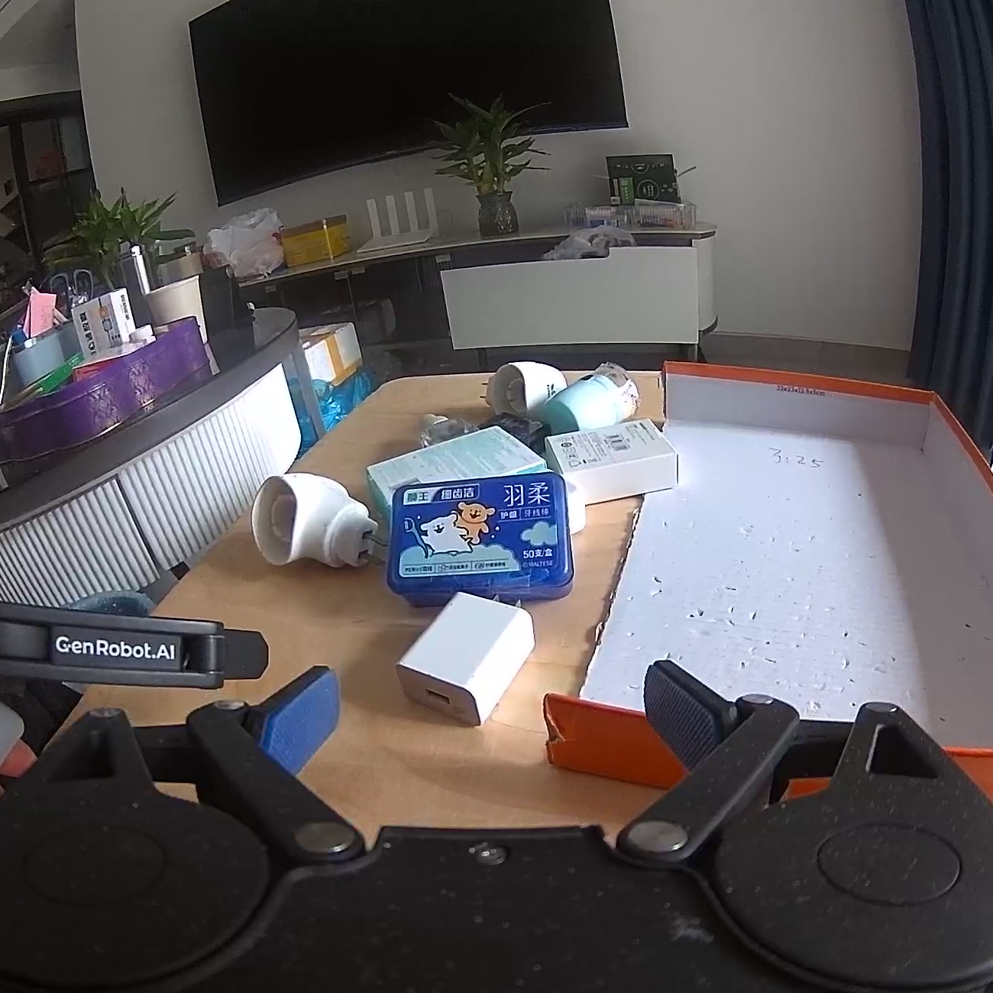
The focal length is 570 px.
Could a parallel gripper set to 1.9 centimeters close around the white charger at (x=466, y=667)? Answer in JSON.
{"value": false}
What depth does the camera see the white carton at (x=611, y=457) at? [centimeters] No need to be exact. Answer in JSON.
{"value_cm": 36}
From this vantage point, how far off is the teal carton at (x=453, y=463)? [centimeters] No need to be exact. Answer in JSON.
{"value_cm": 37}
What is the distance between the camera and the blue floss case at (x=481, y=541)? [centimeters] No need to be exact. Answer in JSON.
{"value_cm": 28}
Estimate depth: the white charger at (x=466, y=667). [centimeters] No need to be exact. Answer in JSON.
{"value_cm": 23}
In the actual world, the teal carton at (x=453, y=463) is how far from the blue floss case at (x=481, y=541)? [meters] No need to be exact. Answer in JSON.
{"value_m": 0.10}
